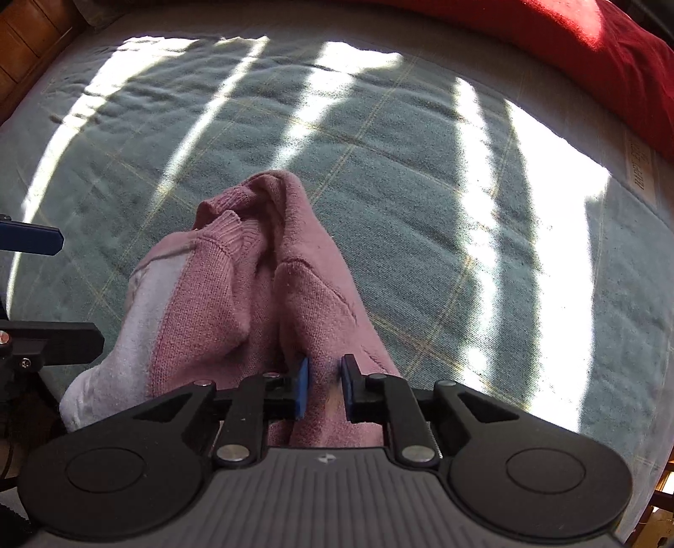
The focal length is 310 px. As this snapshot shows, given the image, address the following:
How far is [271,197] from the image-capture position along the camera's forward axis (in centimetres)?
22.8

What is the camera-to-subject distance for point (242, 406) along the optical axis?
7.7 cm

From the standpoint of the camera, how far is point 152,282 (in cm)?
17.0

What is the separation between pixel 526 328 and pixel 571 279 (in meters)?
0.087

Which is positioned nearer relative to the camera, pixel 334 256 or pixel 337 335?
pixel 337 335

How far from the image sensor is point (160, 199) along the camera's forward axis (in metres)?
0.326

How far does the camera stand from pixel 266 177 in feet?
0.764

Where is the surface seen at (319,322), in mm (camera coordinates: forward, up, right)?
(165, -17, -4)

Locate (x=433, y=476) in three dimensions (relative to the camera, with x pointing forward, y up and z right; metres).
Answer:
(0.050, -0.035, 0.020)

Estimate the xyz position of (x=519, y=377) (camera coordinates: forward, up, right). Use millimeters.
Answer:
(251, -83, 182)

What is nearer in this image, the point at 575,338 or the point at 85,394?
the point at 85,394

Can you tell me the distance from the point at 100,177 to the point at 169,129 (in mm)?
129

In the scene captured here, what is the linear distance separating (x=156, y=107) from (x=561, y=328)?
0.614 metres

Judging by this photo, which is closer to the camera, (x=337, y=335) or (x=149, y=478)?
(x=149, y=478)

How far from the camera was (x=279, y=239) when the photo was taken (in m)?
0.218

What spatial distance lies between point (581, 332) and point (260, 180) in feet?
1.144

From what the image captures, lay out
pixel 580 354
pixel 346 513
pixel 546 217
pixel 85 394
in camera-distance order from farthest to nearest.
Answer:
1. pixel 546 217
2. pixel 580 354
3. pixel 85 394
4. pixel 346 513

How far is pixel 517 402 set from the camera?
246 millimetres

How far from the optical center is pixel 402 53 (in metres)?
0.353

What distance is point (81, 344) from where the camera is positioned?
97 millimetres

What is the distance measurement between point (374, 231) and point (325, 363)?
0.581 ft

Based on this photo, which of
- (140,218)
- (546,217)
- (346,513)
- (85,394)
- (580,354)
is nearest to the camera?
(346,513)

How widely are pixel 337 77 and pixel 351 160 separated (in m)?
0.150
